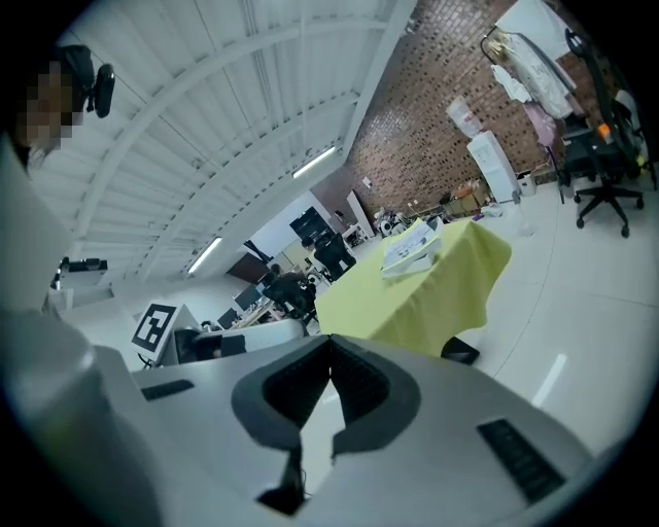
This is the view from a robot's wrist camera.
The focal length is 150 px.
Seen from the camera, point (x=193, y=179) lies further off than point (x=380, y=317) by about four feet.
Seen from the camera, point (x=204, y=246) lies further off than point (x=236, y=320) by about two feet.
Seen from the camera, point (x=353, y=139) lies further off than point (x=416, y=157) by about three feet.
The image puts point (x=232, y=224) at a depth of twelve feet.
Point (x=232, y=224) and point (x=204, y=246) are three feet apart.
